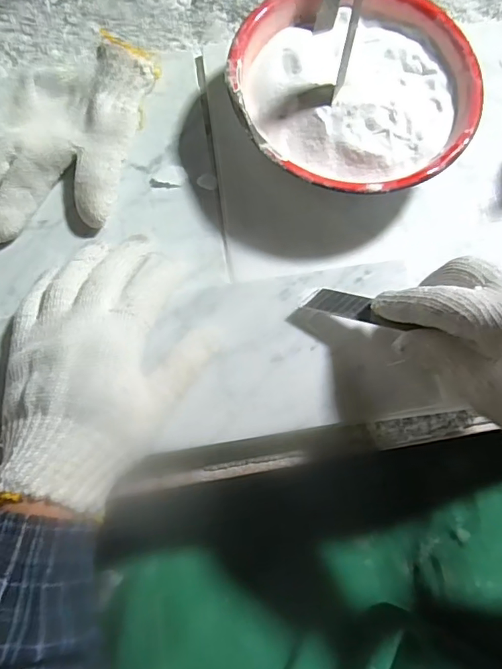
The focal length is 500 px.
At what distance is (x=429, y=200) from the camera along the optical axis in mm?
368

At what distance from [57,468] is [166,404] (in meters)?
0.068

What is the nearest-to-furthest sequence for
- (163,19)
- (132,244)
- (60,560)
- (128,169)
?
(60,560) < (132,244) < (128,169) < (163,19)

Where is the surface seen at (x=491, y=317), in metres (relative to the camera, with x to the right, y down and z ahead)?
(0.116, -0.009, 0.242)

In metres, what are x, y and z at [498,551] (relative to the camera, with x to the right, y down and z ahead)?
(0.197, 0.172, 0.402)

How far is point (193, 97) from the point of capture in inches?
14.96

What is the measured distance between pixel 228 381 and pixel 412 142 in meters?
0.200

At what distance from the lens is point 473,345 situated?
256 millimetres

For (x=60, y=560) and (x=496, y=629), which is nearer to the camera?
(x=60, y=560)

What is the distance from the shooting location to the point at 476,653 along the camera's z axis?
1.126ft

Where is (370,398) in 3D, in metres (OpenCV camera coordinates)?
(0.079, 0.042, 0.331)

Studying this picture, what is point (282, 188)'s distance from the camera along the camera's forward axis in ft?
1.186

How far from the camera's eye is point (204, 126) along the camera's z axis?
14.75 inches

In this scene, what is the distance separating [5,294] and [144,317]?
0.113m

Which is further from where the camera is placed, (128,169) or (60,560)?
(128,169)

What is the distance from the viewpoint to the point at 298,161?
0.336 meters

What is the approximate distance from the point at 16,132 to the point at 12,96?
2.9cm

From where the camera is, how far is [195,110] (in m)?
0.379

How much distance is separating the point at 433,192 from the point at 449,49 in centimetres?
9.7

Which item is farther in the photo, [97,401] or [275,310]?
[275,310]

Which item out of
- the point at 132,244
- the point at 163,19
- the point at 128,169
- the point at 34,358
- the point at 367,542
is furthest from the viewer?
the point at 367,542

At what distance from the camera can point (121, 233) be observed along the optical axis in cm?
34.9

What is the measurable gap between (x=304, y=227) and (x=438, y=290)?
0.121 m
